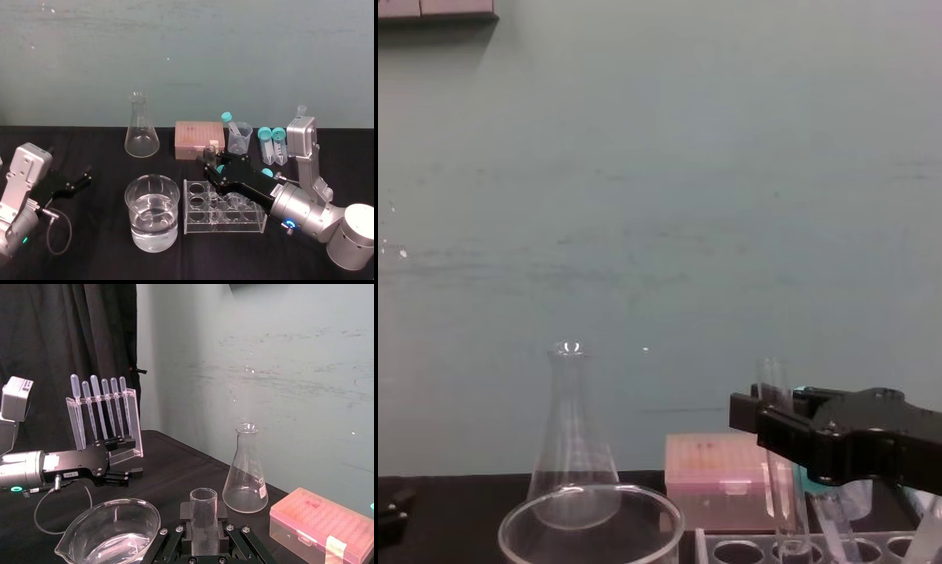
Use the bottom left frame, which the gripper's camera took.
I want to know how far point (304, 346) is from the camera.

63.2 cm.

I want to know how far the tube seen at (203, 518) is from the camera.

14.4 cm.

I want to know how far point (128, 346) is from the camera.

116.9 cm.

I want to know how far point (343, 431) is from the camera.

60.1 cm.

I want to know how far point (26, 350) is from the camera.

103.6 cm.

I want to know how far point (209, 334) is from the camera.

92.5 cm.

